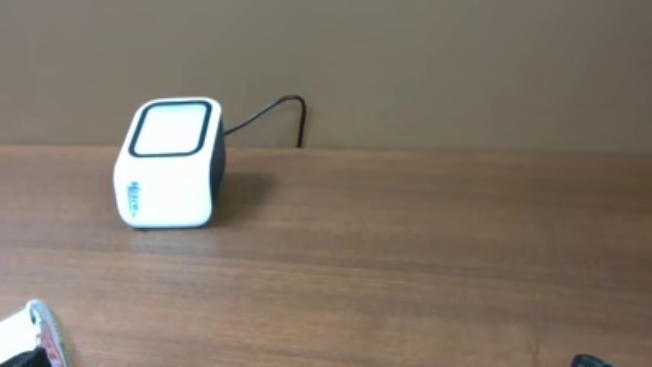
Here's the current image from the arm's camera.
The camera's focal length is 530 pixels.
At what distance from the camera does point x=595, y=76 appear (cm)? Leave out the unit.
Answer: 55.6
At what distance from the camera does point x=452, y=235 appear (cm)? Leave out the unit.
Answer: 45.9
At what distance from the camera does point x=158, y=146 appear (cm)? Leave out the unit.
Answer: 48.8
At what distance from the camera does point x=595, y=82 appear (cm)? Leave out the unit.
Answer: 56.0
At what distance from the camera does point x=208, y=359 appear (cm)? Leave out the unit.
Answer: 33.9
